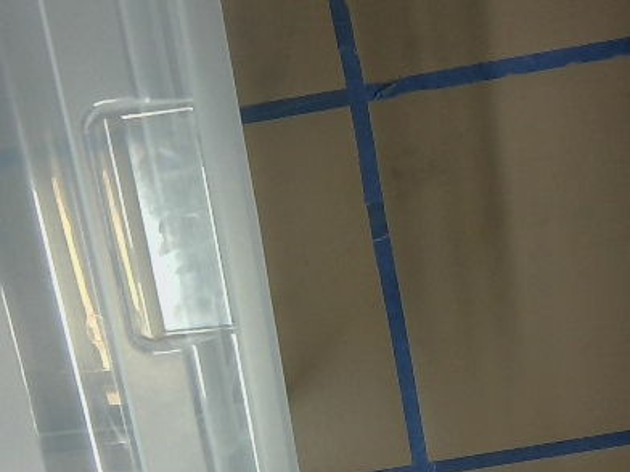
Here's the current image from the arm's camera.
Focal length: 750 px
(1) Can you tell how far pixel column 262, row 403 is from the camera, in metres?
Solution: 0.302 metres
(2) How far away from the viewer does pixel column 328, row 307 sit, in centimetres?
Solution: 45.2 centimetres
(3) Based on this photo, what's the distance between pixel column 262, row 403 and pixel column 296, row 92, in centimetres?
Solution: 19.4 centimetres
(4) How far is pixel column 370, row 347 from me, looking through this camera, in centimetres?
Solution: 45.5 centimetres
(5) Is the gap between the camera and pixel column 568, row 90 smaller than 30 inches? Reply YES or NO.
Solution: YES
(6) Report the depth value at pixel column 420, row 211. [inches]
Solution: 17.1 inches
